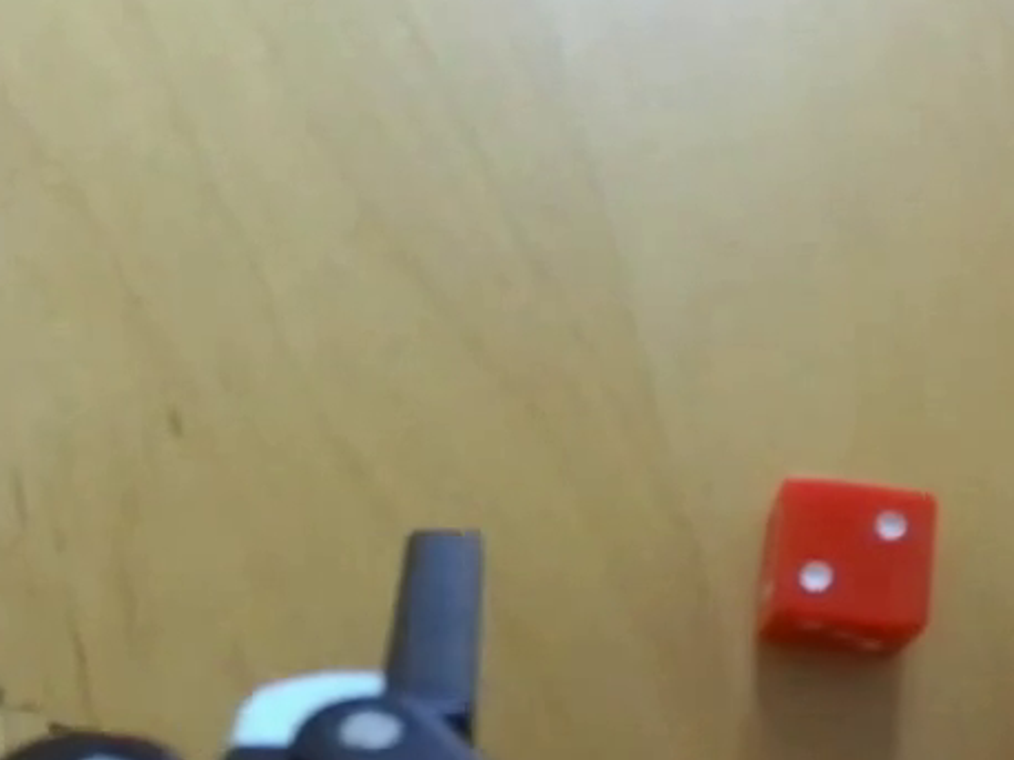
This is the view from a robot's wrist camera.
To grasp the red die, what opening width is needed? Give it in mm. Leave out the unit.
16
